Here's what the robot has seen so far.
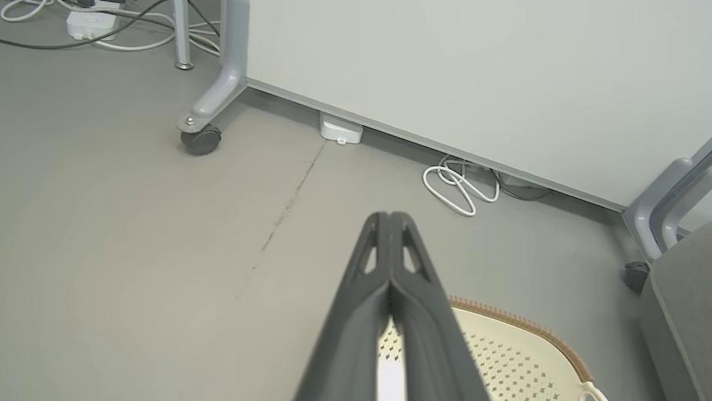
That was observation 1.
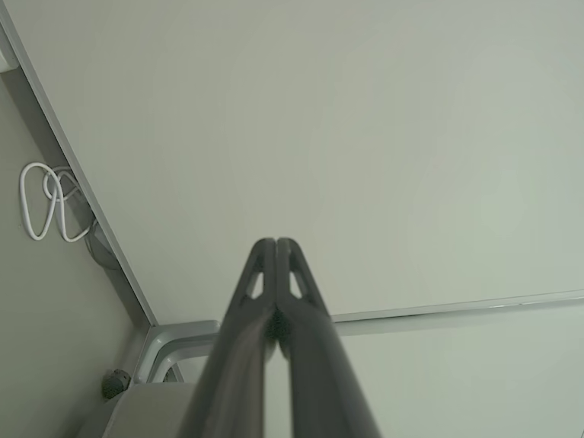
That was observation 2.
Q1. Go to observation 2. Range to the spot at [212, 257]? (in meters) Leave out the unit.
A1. 0.837

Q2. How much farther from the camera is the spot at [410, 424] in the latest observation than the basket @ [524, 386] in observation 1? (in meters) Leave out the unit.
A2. 0.675

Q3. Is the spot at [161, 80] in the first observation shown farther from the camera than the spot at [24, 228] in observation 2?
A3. yes

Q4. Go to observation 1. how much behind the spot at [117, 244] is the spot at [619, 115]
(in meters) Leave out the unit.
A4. 0.112

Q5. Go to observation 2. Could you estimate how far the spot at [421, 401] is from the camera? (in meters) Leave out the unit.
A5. 1.074

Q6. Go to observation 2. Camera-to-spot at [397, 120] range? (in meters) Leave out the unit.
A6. 0.669

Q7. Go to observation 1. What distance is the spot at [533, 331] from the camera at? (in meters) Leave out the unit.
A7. 0.432

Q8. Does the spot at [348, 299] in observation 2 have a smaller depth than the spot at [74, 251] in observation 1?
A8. no

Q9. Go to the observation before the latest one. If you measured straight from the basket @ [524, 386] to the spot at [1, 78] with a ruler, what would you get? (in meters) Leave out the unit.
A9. 1.045

